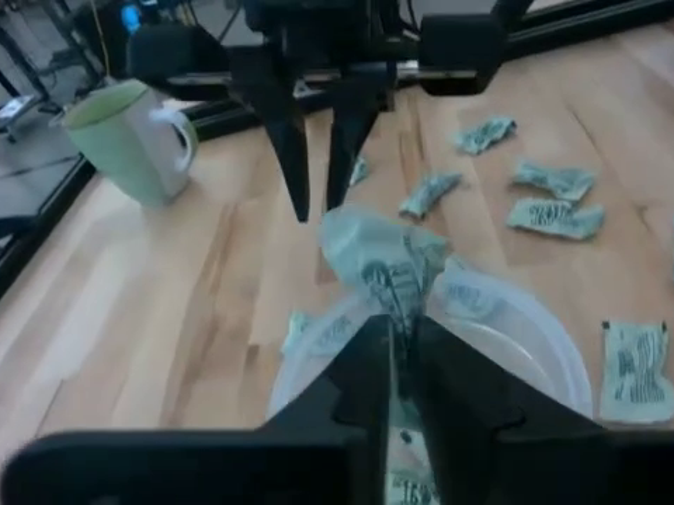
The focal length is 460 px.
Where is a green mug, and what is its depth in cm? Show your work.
Position in the image: (120, 125)
Opposite edges: (105, 174), (163, 107)
Size in pixels = sqrt((163 - 105)^2 + (174 - 107)^2) = 89 px
Real size: about 8.5 cm
Distance from the camera = focal length * real size / size in pixels = 460 * 8.5 / 89 = 43.9 cm
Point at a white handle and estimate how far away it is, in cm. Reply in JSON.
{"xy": [169, 117], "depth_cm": 42.7}
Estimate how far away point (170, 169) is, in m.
0.451
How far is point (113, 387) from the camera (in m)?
0.304
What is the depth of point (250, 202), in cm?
42.6
